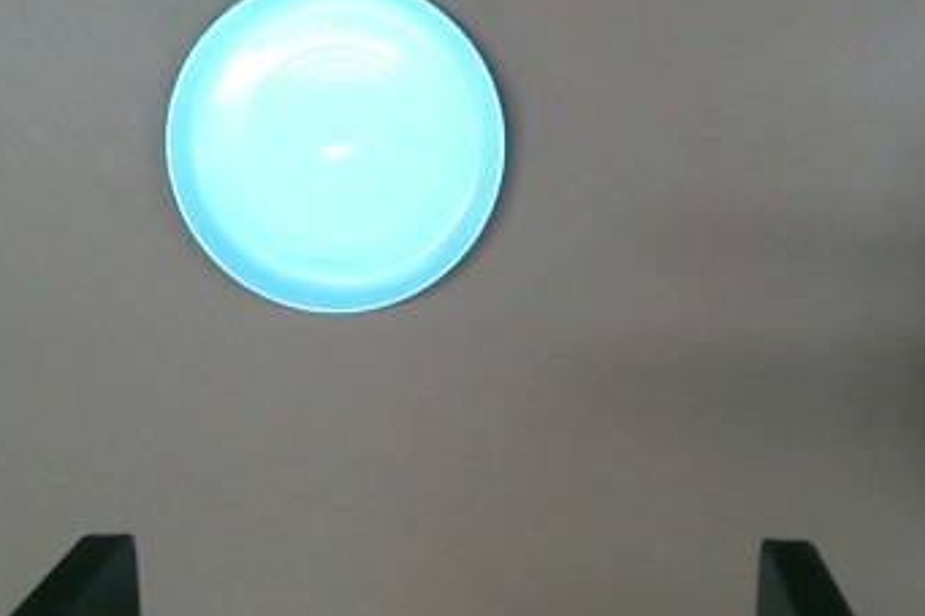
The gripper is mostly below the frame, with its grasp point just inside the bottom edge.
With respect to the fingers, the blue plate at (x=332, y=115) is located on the left.
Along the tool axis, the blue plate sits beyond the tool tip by 17 inches.
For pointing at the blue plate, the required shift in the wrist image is up.
